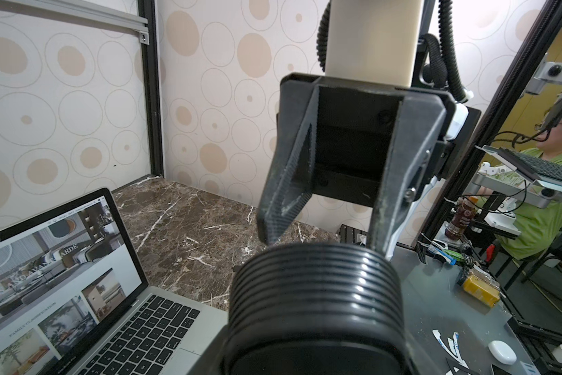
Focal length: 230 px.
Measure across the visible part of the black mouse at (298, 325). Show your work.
Real span ≈ 5.1 cm
Endpoints: (227, 325), (404, 325)
Apparent span = 404 - 227 = 177 px
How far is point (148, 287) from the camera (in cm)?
46.7
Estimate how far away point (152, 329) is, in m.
0.401
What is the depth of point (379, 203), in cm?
8.5
